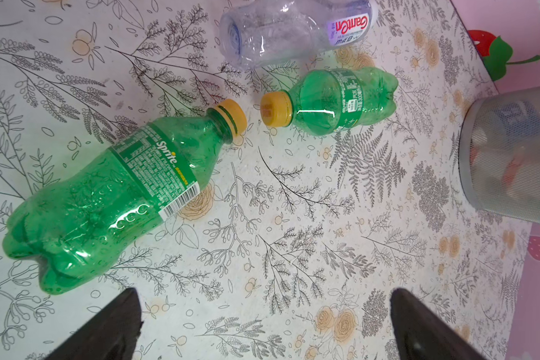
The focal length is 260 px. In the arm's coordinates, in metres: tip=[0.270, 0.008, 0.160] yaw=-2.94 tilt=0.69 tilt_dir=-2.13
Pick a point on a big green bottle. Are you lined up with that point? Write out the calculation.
Big green bottle: pixel (101, 200)
Spot straight below the gripper: (177, 220)
Gap right in the image ≈ -0.055 m
Gap up in the image ≈ 0.027 m
Image right, in the arm's axes = (cos(yaw), sin(yaw)) = (cos(-2.94), sin(-2.94)) = (-0.980, -0.200)
Image up, in the arm's axes = (-sin(yaw), cos(yaw)) = (0.200, -0.980)
Move = gap right × image right + gap up × image up = -0.055 × (-0.980, -0.200) + 0.027 × (0.200, -0.980) = (0.059, -0.015) m
New position = tip + move = (0.270, 0.008) + (0.059, -0.015) = (0.329, -0.007) m
Length of the move = √(0.059² + (-0.015)²) = 0.061 m
Lined up (within 0.02 m)? 0.061 ≥ 0.02, so no
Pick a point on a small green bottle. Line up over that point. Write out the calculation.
Small green bottle: pixel (340, 101)
Spot straight below the gripper: (177, 220)
Gap right in the image ≈ 0.133 m
Gap up in the image ≈ 0.101 m
Image right, in the arm's axes = (cos(yaw), sin(yaw)) = (cos(-2.94), sin(-2.94)) = (-0.980, -0.200)
Image up, in the arm's axes = (-sin(yaw), cos(yaw)) = (0.200, -0.980)
Move = gap right × image right + gap up × image up = 0.133 × (-0.980, -0.200) + 0.101 × (0.200, -0.980) = (-0.110, -0.126) m
New position = tip + move = (0.270, 0.008) + (-0.110, -0.126) = (0.160, -0.118) m
Length of the move = √((-0.110)² + (-0.126)²) = 0.167 m
Already lined up (within 0.02 m)? 0.167 ≥ 0.02, so no
